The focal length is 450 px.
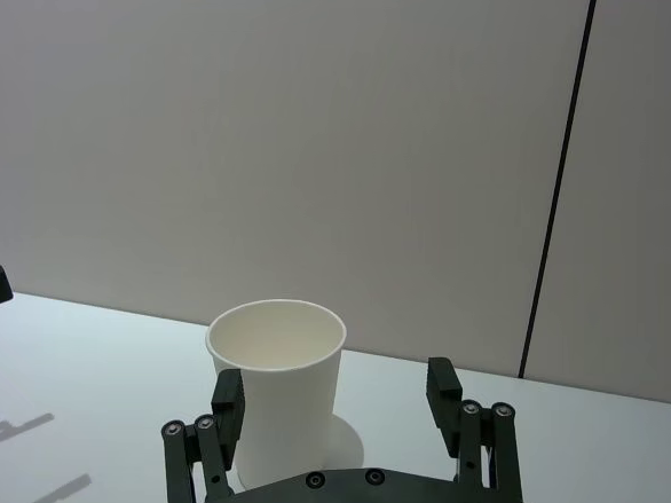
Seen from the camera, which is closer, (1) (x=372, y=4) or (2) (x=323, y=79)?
(1) (x=372, y=4)

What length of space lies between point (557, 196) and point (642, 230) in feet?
0.223

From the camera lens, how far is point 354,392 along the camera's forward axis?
395 millimetres

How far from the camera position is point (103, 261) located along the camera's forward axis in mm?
508

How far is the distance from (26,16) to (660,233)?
0.586m

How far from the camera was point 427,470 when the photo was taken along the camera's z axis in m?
0.316

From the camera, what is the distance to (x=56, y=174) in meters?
0.480

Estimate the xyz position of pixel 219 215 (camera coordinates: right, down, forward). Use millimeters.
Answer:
(-115, -35, 444)

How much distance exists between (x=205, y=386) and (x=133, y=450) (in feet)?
0.269

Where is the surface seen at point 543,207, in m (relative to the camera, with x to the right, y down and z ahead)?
(0.165, -0.035, 0.360)

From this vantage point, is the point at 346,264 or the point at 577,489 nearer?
the point at 577,489

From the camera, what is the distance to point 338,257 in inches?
16.70

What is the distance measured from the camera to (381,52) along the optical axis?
1.141 feet

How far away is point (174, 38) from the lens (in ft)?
1.274

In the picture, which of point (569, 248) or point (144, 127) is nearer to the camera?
point (569, 248)

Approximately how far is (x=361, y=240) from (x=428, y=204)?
69 millimetres

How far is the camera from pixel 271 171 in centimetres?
41.1
